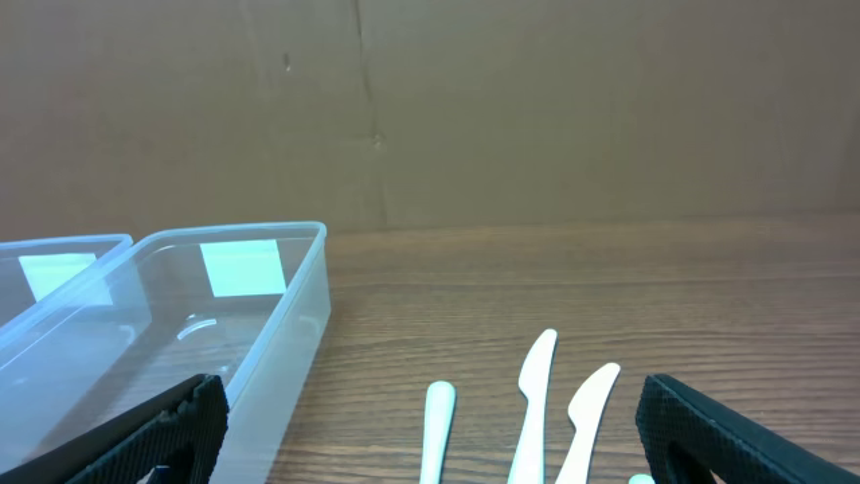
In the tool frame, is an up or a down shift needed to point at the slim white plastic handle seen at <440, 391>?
Down.
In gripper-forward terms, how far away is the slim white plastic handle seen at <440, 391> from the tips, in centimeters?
Roughly 19.4 centimeters.
